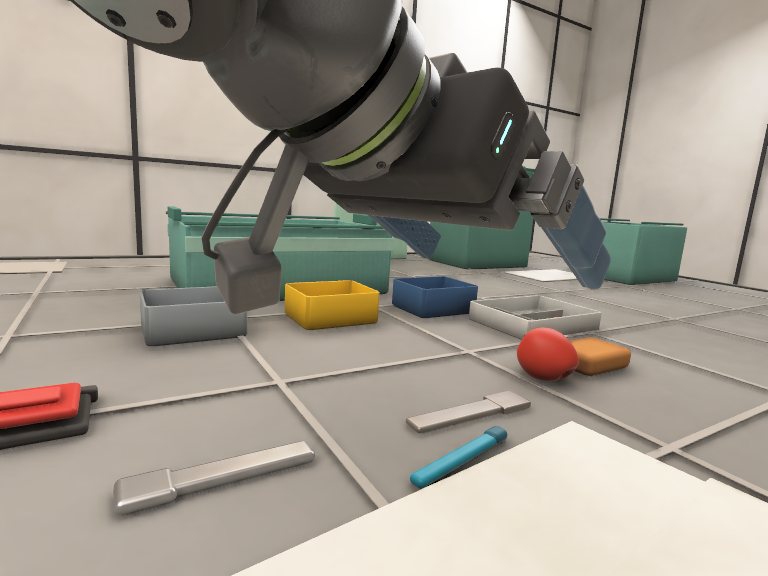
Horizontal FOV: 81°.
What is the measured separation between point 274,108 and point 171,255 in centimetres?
81.7

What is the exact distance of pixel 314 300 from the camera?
0.631m

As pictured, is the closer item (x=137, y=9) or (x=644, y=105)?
(x=137, y=9)

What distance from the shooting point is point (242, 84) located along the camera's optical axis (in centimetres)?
15.5

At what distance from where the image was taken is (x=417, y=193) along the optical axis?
7.70 inches

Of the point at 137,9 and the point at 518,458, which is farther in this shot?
the point at 518,458

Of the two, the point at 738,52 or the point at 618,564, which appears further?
the point at 738,52

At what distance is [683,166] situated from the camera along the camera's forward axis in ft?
7.754

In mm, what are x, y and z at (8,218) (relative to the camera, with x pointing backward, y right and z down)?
(-1543, -1286, -238)

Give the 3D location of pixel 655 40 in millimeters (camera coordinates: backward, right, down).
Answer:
(-2452, 1478, -1347)

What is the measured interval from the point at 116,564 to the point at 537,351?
0.404 metres

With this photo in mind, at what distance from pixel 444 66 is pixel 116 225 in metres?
1.836

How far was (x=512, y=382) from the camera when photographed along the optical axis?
49.7 cm

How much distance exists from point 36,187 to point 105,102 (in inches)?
15.04

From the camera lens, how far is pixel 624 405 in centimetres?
45.6

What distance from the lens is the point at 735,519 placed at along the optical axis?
0.941 ft

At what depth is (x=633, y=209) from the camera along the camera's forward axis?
2.601 meters

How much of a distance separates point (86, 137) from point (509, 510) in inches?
73.85

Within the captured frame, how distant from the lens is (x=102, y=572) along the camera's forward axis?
0.736 feet

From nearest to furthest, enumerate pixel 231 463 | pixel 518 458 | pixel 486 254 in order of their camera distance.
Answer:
pixel 231 463
pixel 518 458
pixel 486 254

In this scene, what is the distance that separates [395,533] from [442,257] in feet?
3.878

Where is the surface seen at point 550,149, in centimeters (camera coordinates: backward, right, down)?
(-280.8, 103.8, -86.3)

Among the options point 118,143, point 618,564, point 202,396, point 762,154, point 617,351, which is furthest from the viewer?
point 762,154
